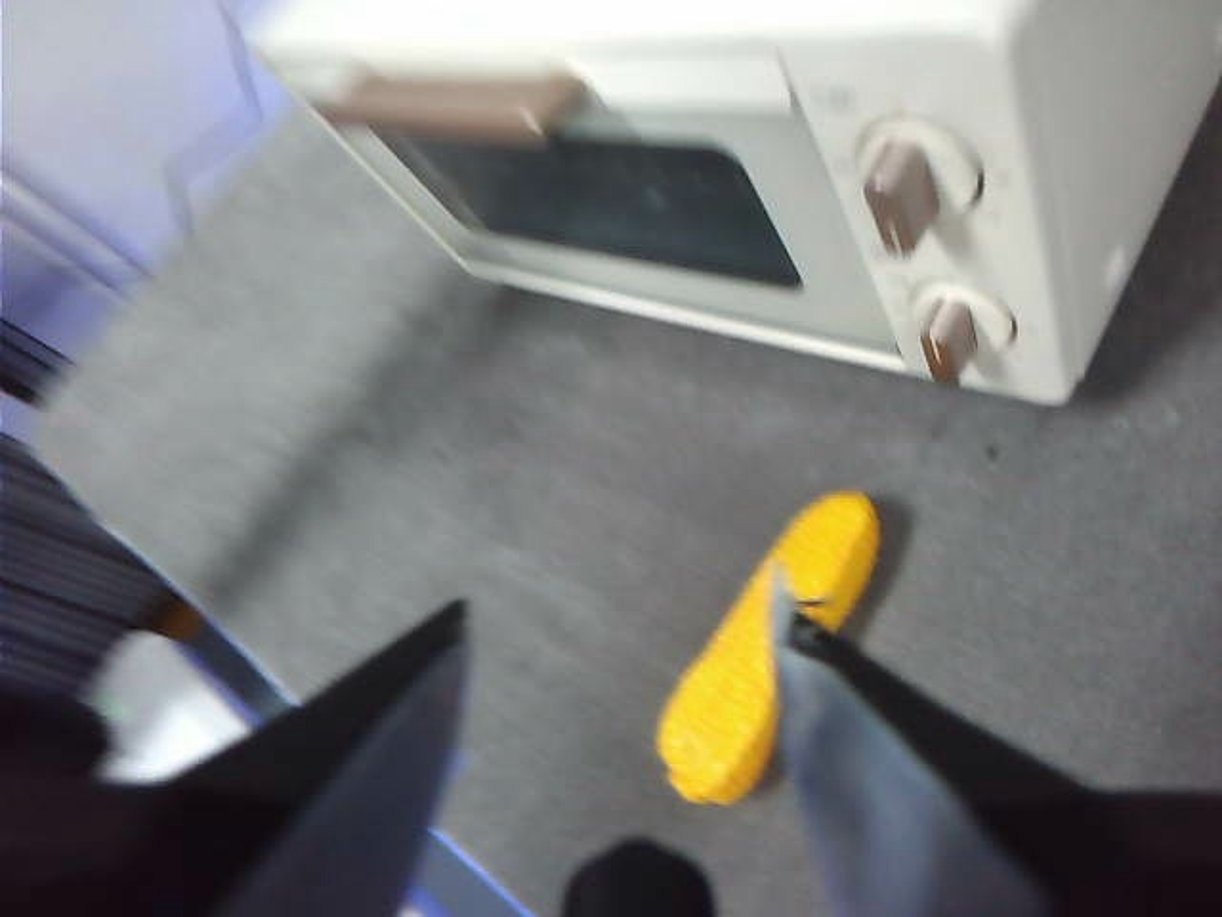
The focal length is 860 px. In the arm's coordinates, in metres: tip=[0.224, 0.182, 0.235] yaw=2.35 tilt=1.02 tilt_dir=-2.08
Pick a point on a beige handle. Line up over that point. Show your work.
Beige handle: pixel (455, 109)
Where the gripper would land: (880, 857)
Offset right in the image ≈ -0.079 m
Offset up in the image ≈ 0.216 m
Image right, in the arm's axes = (cos(yaw), sin(yaw)) = (cos(2.35), sin(2.35)) = (-0.703, 0.711)
Image up, in the arm's axes = (-sin(yaw), cos(yaw)) = (-0.711, -0.703)
Move = offset right · image right + offset up · image up = -0.079 · (-0.703, 0.711) + 0.216 · (-0.711, -0.703) = (-0.098, -0.208) m
Goal = tip + move = (0.224, 0.182) + (-0.098, -0.208) = (0.126, -0.026) m
Distance to move = √((-0.098)² + (-0.208)²) = 0.230 m
Already lined up (within 0.02 m)? 0.230 ≥ 0.02, so no
